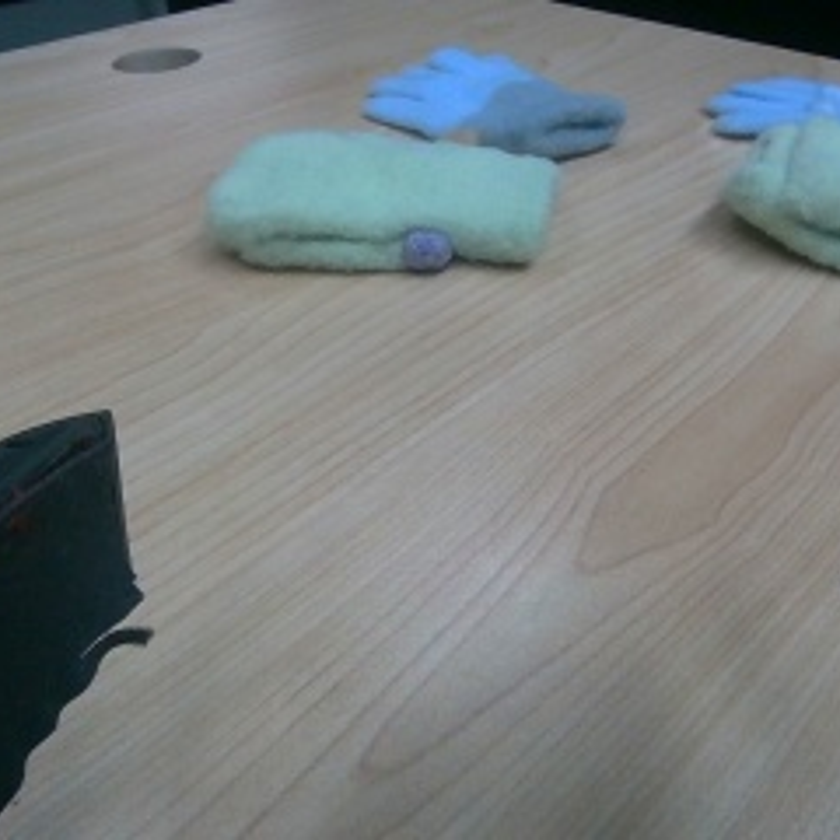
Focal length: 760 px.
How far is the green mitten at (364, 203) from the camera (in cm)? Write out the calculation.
Actual size ≈ 10.8 cm
Endpoints: (211, 203), (551, 203)
Size in the image = 551 − 211 = 340 px
Depth = focal length × actual size ÷ size in the image = 760 × 10.8 ÷ 340 = 24.1 cm
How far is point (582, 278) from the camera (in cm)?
24.2
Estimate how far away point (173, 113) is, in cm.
36.3
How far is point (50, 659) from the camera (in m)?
0.075
